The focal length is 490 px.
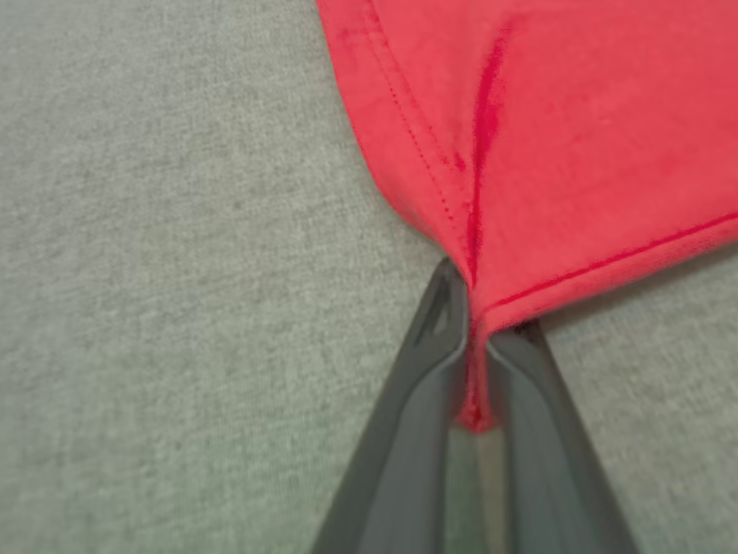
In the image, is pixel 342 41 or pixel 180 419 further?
pixel 342 41

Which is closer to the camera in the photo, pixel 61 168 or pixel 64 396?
pixel 64 396

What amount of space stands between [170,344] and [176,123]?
67 mm

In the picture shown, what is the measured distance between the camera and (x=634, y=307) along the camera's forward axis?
0.286 feet

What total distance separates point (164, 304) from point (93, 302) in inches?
0.69

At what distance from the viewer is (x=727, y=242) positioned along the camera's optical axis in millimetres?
86

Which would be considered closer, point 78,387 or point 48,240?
point 78,387

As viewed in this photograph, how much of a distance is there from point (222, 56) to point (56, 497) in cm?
12.2

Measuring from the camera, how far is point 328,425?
3.64 inches

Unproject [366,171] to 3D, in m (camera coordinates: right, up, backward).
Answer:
(0.000, 0.026, -0.118)

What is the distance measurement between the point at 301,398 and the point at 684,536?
69 millimetres

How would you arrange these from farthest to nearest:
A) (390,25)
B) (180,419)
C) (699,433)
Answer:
(390,25)
(180,419)
(699,433)

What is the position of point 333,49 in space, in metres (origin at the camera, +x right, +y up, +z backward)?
(-0.010, 0.063, -0.134)

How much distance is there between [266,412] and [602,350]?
0.063 meters

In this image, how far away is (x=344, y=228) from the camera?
0.112m

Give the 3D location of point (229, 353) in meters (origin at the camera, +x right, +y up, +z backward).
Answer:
(-0.027, -0.015, -0.104)

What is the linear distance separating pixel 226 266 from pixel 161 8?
0.121 metres

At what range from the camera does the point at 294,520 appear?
0.284ft

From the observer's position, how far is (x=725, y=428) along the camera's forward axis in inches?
2.92

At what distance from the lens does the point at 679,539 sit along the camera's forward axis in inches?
2.76

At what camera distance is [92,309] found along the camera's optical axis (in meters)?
0.118

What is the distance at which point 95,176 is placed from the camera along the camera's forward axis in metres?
0.140

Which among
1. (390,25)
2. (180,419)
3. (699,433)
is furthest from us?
(390,25)
